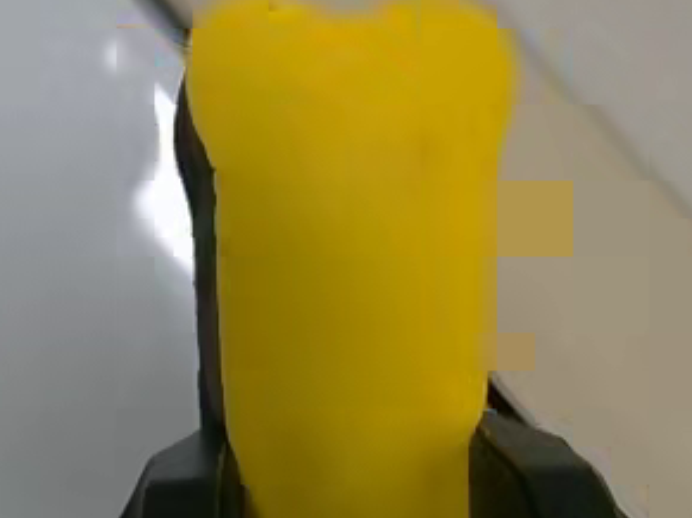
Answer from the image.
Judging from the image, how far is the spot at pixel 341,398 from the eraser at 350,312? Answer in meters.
0.008 meters
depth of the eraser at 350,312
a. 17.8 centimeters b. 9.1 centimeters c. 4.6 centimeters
b
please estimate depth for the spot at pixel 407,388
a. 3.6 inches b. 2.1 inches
a
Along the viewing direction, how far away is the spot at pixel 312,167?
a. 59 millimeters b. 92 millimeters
b
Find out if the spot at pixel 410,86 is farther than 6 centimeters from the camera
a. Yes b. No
a
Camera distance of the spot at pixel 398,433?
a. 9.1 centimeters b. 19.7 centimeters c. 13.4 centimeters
a
